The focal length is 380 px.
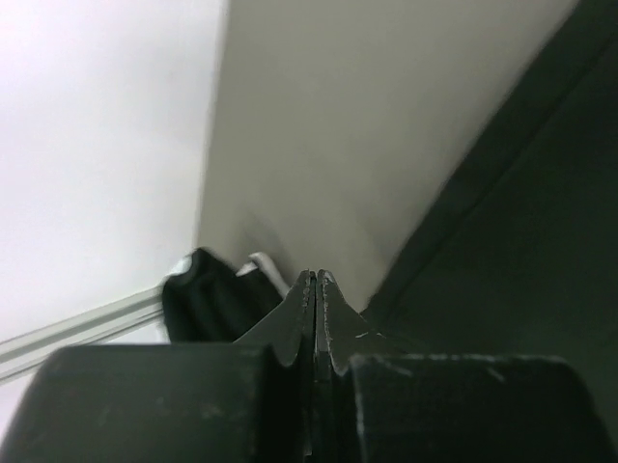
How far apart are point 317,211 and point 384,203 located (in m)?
0.054

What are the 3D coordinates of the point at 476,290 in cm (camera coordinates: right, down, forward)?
(6.1, 2.2, 14.0)

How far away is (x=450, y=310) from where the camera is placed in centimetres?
15.1

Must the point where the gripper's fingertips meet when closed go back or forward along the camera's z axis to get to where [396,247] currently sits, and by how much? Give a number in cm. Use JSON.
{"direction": "forward", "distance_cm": 2.3}

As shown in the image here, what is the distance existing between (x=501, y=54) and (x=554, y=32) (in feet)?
0.049

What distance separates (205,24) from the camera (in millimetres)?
232

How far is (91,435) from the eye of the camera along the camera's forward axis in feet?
0.098

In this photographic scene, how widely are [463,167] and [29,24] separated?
216 mm

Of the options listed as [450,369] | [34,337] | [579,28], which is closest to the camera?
[450,369]

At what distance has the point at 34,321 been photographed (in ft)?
1.222

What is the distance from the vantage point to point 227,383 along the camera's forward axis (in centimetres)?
3.2

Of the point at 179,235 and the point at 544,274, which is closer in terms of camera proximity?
the point at 544,274

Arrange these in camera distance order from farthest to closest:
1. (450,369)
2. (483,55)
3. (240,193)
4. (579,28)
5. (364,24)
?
(240,193) → (364,24) → (483,55) → (579,28) → (450,369)

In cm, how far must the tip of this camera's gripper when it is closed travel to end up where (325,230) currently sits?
6.7

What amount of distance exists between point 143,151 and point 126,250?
126 millimetres

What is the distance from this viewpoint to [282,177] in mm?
232

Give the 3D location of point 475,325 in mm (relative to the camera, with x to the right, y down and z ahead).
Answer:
(62, 36, 145)

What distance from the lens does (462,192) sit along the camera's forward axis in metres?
0.135

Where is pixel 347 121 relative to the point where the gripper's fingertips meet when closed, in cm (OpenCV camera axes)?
(1.4, -7.0, 2.5)

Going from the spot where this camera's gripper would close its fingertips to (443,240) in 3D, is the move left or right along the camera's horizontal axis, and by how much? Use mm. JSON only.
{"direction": "right", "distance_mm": 49}

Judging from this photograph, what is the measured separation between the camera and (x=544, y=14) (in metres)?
0.102

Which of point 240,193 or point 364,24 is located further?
point 240,193

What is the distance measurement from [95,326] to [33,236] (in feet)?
0.518

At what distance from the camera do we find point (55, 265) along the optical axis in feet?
1.075

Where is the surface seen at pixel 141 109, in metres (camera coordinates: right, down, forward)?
(-0.117, -0.083, 0.254)

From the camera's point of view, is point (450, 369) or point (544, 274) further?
point (544, 274)

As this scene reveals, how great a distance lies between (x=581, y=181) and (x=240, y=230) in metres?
0.243
